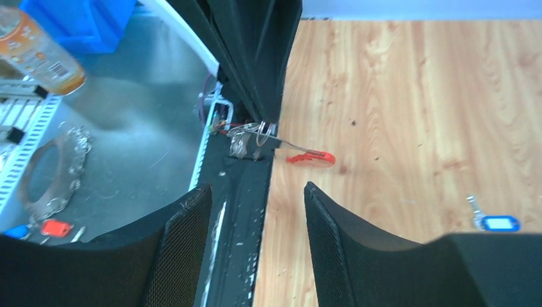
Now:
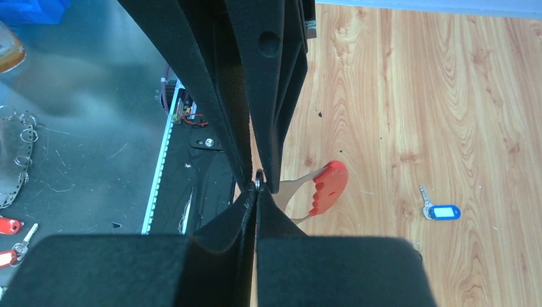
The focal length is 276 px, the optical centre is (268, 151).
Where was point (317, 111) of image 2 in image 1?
[351, 120]
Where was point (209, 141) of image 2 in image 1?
[242, 150]
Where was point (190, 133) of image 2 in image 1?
[224, 143]
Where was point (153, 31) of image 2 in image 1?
moved
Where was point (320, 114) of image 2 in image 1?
[353, 123]
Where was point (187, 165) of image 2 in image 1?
[221, 174]
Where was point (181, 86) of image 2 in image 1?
[218, 99]
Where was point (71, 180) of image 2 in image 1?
[115, 187]
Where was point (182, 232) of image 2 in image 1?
[215, 239]
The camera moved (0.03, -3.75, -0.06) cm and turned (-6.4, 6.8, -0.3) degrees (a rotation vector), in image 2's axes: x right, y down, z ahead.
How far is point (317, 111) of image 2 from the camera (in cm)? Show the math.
Match in image 1: (351, 120)
Lens distortion: small
With the camera's turn undone = (351, 120) rotated by (6.4, -6.8, 0.3) degrees = (318, 90)
Shift in y = 90 − 111 = -21 px
Pixels from centre = 90 − 151 = -61 px
Depth = (focal length × move down − pixels from centre × move ahead) ÷ shift = (276 × (-3.75) − (-61) × (-0.06)) ÷ (-21) = (-1035 − 3.66) ÷ (-21) = -1038.66 ÷ (-21) = 49.5 cm
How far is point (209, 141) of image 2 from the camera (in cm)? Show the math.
Match in image 1: (242, 150)
Lens distortion: small
With the camera's turn undone = (242, 150) rotated by (6.4, -6.8, 0.3) degrees = (208, 118)
Shift in y = 118 − 141 = -23 px
Pixels from centre = 118 − 151 = -33 px
Depth = (focal length × move down − pixels from centre × move ahead) ÷ shift = (276 × (-3.75) − (-33) × (-0.06)) ÷ (-23) = (-1035 − 1.98) ÷ (-23) = -1036.98 ÷ (-23) = 45.1 cm
